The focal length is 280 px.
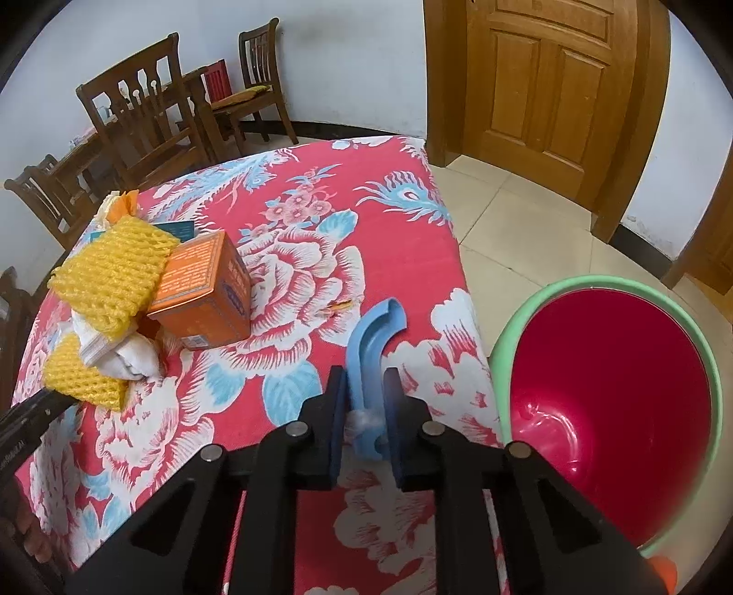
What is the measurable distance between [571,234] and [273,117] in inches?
78.94

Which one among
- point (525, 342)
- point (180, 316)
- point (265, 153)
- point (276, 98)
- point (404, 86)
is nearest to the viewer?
point (180, 316)

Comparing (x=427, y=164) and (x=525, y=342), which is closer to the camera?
(x=525, y=342)

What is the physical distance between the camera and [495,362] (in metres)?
0.16

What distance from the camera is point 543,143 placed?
97.6cm

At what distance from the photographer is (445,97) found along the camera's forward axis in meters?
0.97

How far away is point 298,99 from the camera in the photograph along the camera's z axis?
1429mm

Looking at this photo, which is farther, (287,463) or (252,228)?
(252,228)

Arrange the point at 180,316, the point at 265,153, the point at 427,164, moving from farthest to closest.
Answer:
1. the point at 265,153
2. the point at 427,164
3. the point at 180,316

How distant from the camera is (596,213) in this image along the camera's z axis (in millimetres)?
927

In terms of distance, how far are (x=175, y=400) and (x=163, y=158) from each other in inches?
46.96

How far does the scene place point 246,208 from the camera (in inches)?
9.24

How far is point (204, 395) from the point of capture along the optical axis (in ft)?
0.43

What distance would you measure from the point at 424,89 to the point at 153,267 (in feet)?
4.44

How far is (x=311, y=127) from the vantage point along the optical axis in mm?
1577

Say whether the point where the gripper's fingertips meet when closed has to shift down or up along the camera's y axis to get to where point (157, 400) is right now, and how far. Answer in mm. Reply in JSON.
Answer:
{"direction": "down", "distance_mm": 23}

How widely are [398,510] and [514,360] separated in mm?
114

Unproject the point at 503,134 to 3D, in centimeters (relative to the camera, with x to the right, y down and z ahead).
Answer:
(68.9, -83.5, 108.4)

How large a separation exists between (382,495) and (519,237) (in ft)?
3.55

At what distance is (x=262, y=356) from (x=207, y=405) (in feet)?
0.14

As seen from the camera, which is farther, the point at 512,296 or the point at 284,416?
the point at 512,296

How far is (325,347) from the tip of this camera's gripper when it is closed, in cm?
3.0

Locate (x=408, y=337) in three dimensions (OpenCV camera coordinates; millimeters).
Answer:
(23, 17, 144)

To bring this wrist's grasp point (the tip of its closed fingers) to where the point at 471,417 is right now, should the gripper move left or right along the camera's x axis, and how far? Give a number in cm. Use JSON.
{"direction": "right", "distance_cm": 4.8}

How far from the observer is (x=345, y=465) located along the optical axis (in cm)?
10.9

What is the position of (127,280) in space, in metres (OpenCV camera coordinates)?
(-0.120, -0.012, 0.105)

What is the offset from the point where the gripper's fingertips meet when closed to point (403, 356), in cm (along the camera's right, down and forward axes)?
(1.8, -1.0, 0.9)
